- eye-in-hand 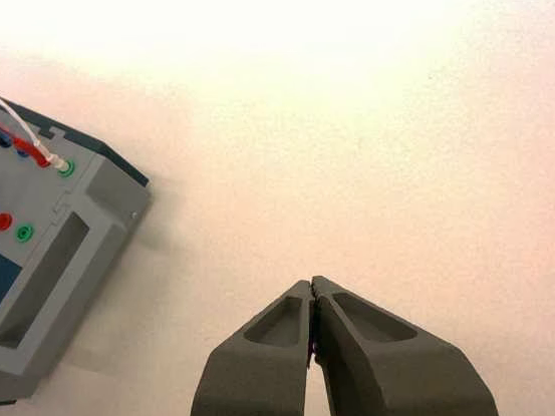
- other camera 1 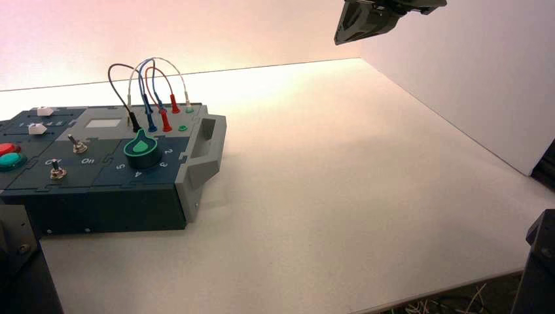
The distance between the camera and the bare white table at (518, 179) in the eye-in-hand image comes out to thirty-four centimetres.
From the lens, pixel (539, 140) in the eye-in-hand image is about thirty-five centimetres away.
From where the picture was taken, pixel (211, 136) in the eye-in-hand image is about forty-two centimetres away.
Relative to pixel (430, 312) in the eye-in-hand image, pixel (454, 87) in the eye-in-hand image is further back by six centimetres.
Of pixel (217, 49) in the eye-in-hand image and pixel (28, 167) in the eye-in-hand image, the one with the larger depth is pixel (217, 49) in the eye-in-hand image.
